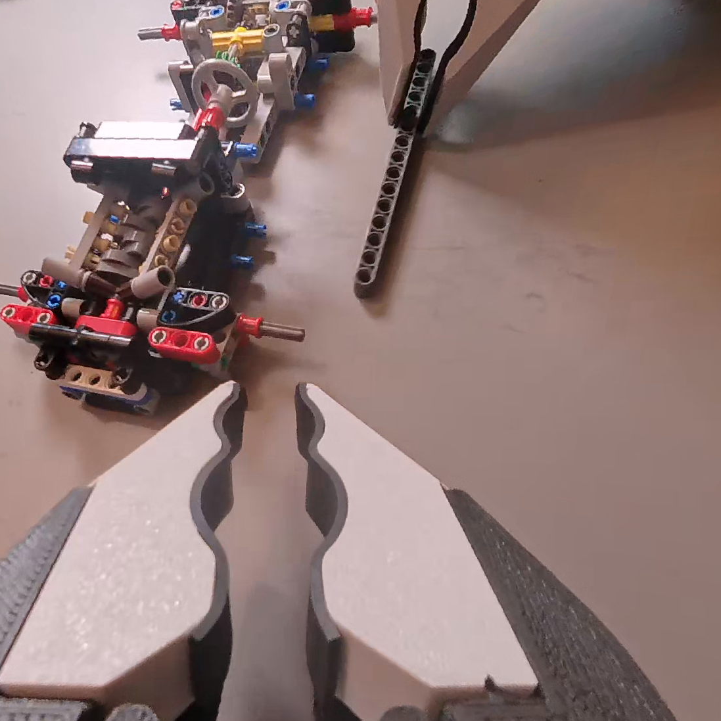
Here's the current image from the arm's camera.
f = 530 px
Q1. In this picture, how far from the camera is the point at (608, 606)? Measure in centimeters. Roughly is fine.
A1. 15

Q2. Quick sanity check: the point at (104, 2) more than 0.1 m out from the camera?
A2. Yes

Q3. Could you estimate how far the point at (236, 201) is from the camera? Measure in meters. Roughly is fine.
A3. 0.21

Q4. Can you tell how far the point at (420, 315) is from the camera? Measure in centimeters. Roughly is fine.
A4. 20

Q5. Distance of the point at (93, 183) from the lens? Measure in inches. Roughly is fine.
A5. 7

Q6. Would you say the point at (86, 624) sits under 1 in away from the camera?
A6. No

